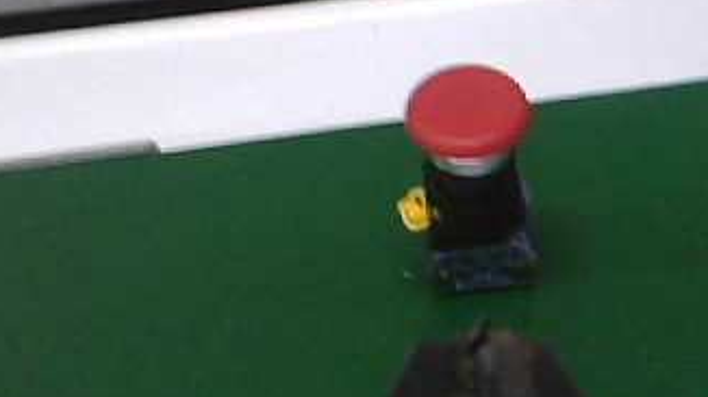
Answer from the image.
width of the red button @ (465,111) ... 37 mm
